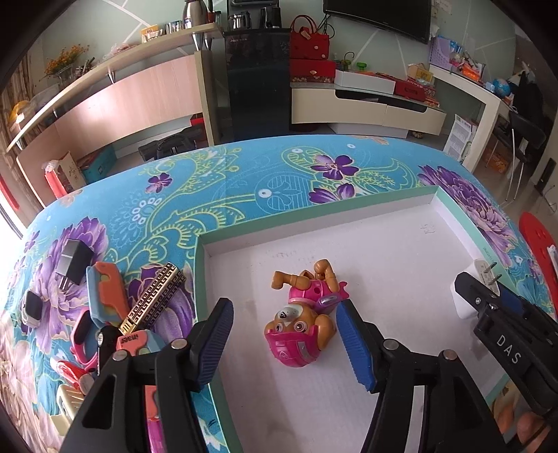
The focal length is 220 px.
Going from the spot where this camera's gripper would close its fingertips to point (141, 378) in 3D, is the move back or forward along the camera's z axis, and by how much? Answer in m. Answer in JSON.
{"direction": "back", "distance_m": 0.073}

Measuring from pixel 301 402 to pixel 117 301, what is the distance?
0.174 meters

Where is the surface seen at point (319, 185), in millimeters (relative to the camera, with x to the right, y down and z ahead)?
(44, -74, 250)

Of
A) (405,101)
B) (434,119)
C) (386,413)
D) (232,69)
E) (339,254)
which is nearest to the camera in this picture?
(386,413)

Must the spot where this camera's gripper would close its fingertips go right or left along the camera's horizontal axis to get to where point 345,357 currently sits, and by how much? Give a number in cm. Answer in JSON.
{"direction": "right", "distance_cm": 4.6}

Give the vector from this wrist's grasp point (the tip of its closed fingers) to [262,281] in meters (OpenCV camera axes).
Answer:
(-0.017, -0.005, 0.046)

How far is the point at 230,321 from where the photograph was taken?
0.107m

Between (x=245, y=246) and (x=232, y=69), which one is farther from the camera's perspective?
(x=232, y=69)

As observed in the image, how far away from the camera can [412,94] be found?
3.493ft

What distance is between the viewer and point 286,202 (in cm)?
23.3

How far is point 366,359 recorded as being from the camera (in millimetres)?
67

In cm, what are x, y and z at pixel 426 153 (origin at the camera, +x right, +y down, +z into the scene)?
(27.8, -17.8, 31.8)

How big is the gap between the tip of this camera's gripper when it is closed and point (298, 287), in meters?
0.018

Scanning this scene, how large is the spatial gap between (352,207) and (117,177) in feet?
1.247

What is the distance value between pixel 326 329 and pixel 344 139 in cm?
31.1

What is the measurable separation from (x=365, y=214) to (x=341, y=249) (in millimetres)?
53

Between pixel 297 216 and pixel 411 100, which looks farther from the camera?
pixel 411 100

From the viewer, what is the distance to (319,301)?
13.6cm

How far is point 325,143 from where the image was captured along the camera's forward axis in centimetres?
30.6

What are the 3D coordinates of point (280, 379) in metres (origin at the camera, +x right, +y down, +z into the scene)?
(-0.002, 0.093, 0.128)

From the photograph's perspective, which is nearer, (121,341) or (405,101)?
(121,341)

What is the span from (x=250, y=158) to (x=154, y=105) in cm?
119.3

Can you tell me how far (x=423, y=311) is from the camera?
15.2cm

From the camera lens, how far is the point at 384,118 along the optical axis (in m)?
1.137

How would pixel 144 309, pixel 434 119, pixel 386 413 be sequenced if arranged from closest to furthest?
pixel 386 413 → pixel 144 309 → pixel 434 119

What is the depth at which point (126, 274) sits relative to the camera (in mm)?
180

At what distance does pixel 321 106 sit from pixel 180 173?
3.630ft
